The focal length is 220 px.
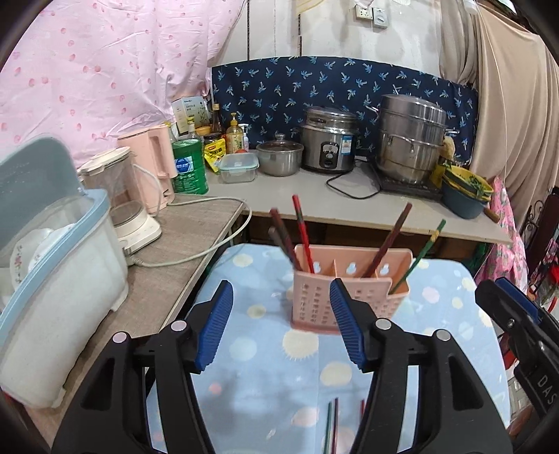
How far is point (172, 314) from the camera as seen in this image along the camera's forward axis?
0.304 m

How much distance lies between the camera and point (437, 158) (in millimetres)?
645

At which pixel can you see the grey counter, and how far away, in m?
(314, 198), 0.684 m

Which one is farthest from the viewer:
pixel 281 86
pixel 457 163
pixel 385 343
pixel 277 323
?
pixel 281 86

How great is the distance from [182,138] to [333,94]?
0.741 m

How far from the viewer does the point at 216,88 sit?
0.966m

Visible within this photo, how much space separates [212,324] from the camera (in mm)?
80

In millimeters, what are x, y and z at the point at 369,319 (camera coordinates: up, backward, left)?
(-39, -78, -37)

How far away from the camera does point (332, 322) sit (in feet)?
1.072

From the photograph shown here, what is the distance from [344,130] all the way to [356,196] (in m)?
0.275

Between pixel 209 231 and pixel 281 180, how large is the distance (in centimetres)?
40.7

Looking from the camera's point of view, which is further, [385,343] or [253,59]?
[253,59]

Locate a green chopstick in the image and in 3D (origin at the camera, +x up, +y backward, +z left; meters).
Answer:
(424,251), at (-0.040, -0.286, -0.231)

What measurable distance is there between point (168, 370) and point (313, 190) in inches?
28.28

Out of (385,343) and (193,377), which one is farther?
(193,377)

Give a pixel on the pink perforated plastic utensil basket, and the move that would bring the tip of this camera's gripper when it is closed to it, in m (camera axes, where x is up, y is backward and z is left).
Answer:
[316, 297], offset (-0.068, -0.167, -0.053)

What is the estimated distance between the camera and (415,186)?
2.290 ft

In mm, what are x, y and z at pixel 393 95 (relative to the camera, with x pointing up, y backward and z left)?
(479, -598, -413)

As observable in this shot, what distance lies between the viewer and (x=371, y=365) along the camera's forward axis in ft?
0.193

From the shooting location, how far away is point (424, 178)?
0.692 metres
